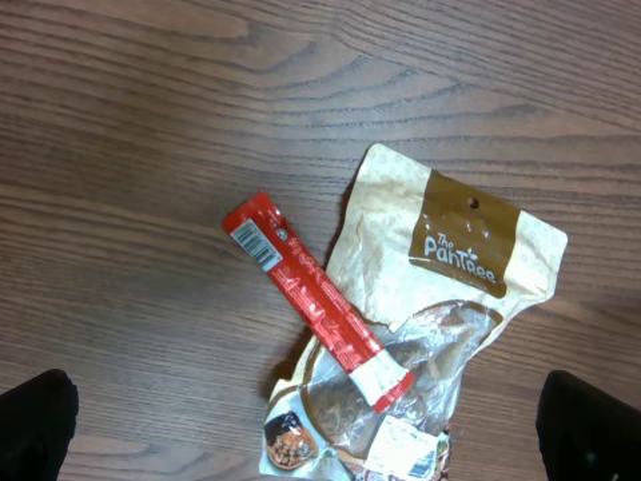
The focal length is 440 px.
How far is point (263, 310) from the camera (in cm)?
28.4
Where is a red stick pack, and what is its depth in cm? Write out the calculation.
Pixel: (313, 306)
Opposite edges: (240, 206), (400, 400)
Size in the image = sqrt((400 - 240)^2 + (400 - 206)^2) = 251 px
Real size ≈ 15.8 cm
Distance from the camera = focal length * real size / size in the image = 440 * 15.8 / 251 = 27.7 cm
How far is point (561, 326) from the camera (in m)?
0.315
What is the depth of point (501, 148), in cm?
27.7
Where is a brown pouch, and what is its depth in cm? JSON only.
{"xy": [448, 289], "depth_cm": 26.4}
